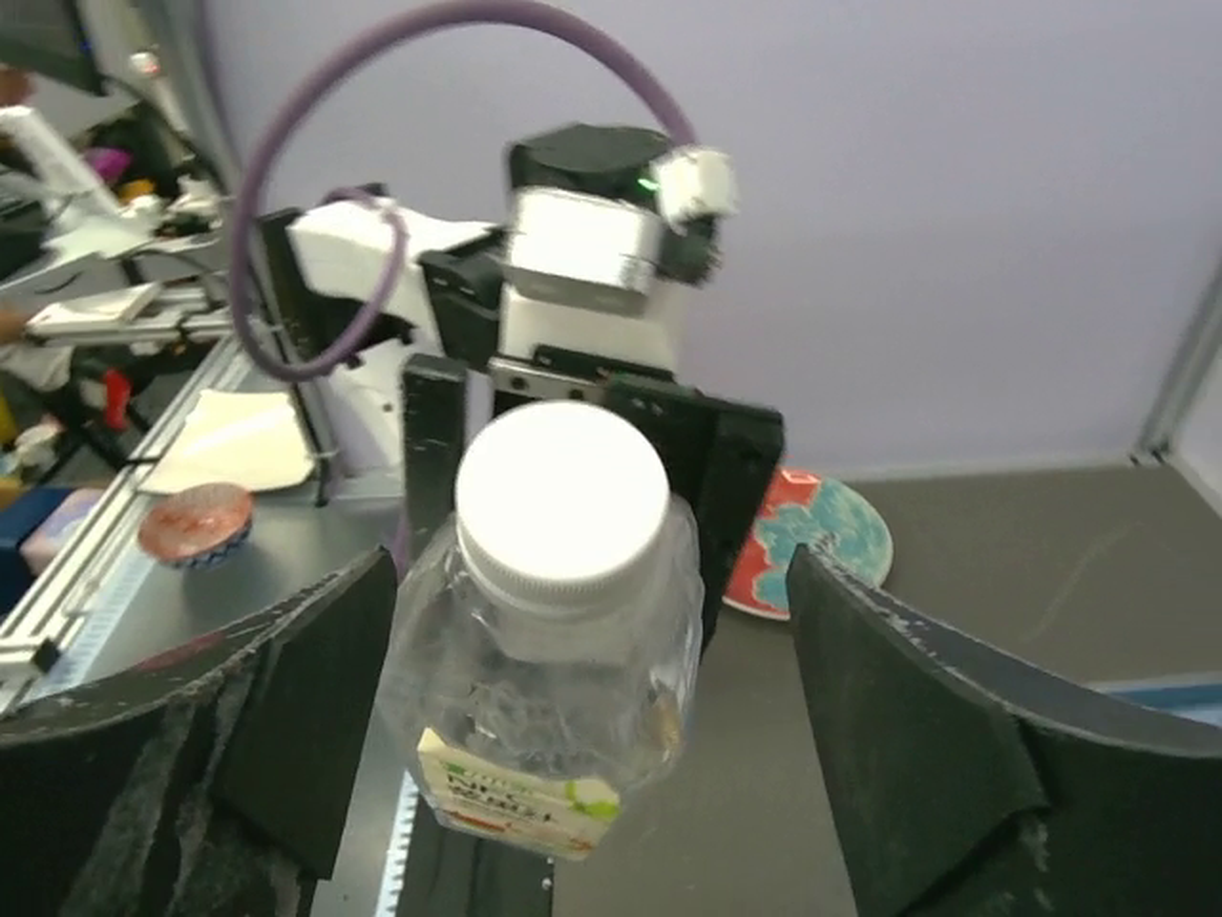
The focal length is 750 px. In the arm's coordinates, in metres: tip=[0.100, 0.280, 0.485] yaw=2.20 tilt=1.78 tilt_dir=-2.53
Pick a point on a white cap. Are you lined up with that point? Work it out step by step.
White cap: at (562, 491)
Going straight down, the gripper lands at: (592, 566)
Error right in the image ≈ -0.004 m
Error up in the image ≈ 0.003 m
Image right, in the arm's axes = (cos(yaw), sin(yaw)) = (cos(2.20), sin(2.20)) = (-0.589, 0.808)
Image up, in the arm's axes = (-sin(yaw), cos(yaw)) = (-0.808, -0.589)
Move = error right × image right + error up × image up = -0.004 × (-0.589, 0.808) + 0.003 × (-0.808, -0.589) = (0.000, -0.005) m
Target = tip + move = (0.100, 0.280) + (0.000, -0.005) = (0.100, 0.275) m
Distance to move = √(0.000² + (-0.005)²) = 0.005 m
Lined up (within 0.02 m)? 0.005 < 0.02, so yes
